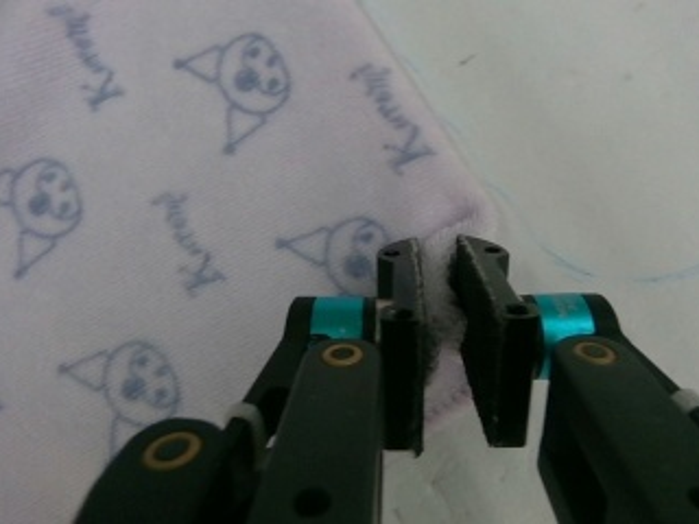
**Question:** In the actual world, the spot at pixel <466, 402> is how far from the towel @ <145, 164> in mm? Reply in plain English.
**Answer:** The straight-line distance between the spot at pixel <466, 402> and the towel @ <145, 164> is 99 millimeters.

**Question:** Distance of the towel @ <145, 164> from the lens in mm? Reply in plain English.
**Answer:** From the viewpoint of this photo, the towel @ <145, 164> is 127 millimeters away.

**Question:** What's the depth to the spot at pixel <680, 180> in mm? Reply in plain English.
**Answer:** Along the camera's viewing axis, the spot at pixel <680, 180> is 108 millimeters out.

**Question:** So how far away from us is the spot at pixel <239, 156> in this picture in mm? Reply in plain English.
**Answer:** Measured from the camera, the spot at pixel <239, 156> is 124 millimeters away.

